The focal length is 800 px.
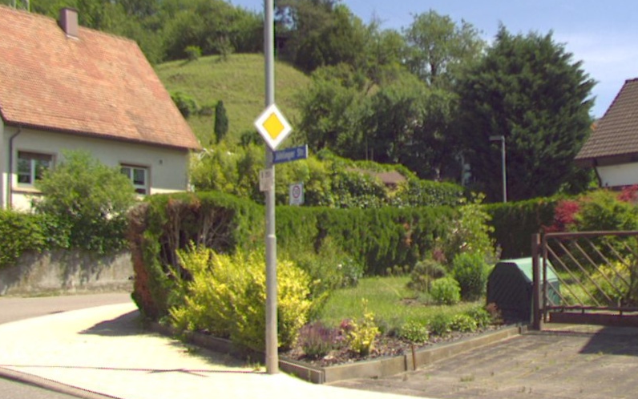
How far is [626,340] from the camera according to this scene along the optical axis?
34.8 ft

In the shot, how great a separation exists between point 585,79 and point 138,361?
37.2 meters

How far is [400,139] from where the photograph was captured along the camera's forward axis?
46.8m

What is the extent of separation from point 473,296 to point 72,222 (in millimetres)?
17411

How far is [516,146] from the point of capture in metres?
40.4

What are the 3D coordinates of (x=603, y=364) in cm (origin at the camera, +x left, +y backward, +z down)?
(-333, -911, 187)

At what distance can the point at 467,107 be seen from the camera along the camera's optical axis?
43284 millimetres

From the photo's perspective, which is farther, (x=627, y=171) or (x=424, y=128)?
(x=424, y=128)

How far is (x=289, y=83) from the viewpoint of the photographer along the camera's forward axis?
6610 cm

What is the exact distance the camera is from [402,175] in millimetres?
39245

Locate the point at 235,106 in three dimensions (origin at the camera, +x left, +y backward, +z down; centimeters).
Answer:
(621, -6081, -670)

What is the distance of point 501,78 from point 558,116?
3.63 m

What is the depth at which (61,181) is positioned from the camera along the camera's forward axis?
27686mm

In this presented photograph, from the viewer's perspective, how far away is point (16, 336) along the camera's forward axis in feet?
46.6

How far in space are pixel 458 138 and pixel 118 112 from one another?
19135mm

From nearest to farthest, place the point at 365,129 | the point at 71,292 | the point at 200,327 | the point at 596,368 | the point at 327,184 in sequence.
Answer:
1. the point at 596,368
2. the point at 200,327
3. the point at 71,292
4. the point at 327,184
5. the point at 365,129

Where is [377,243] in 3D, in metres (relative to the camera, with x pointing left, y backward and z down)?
(-1.79, -24.19, 1.30)

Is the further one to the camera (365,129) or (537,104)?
(365,129)

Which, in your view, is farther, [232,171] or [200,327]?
[232,171]

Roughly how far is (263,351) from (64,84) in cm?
2504

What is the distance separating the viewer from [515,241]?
26.9 metres

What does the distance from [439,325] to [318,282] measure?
250 centimetres

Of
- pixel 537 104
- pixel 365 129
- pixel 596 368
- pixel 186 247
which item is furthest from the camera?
pixel 365 129
